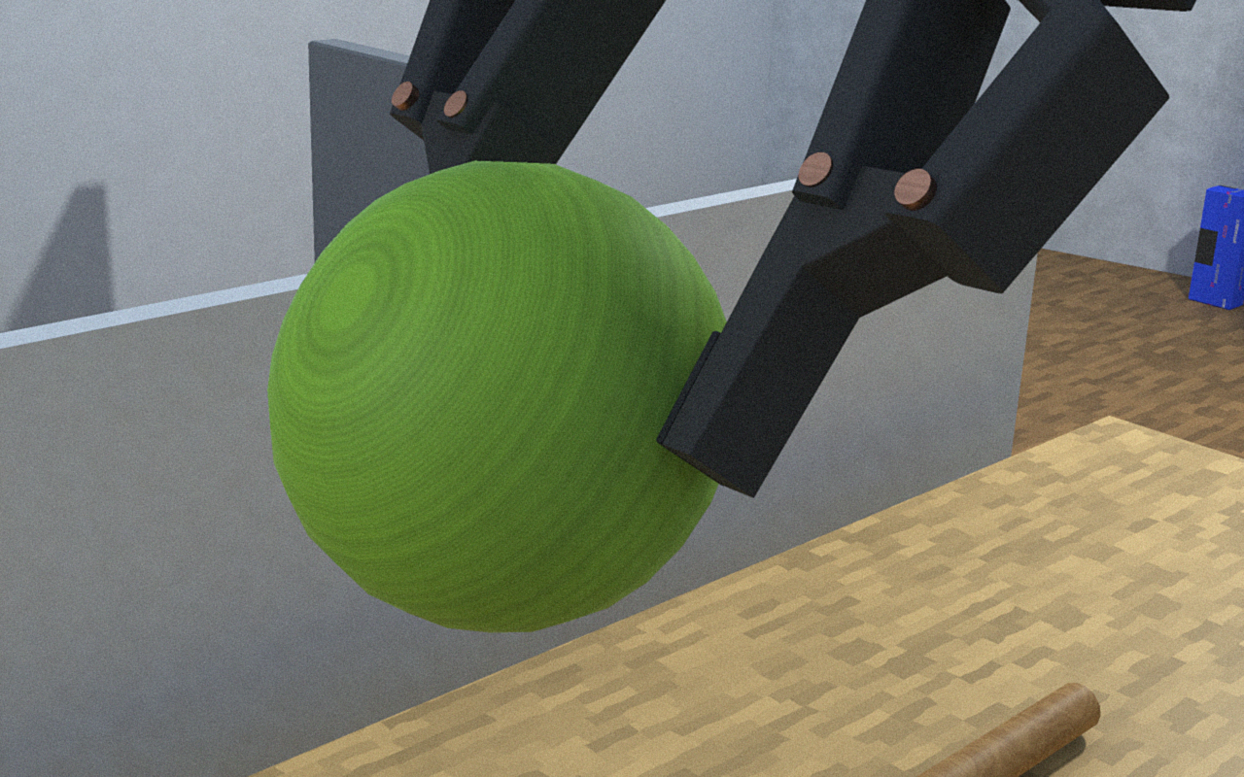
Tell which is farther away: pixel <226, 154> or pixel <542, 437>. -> pixel <226, 154>
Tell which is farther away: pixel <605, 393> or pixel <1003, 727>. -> pixel <1003, 727>
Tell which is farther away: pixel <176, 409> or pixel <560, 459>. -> pixel <176, 409>
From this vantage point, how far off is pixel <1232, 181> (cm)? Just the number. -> 393.1
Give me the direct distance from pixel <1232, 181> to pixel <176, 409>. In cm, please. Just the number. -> 361.3
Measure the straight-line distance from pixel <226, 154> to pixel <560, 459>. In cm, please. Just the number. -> 295.2
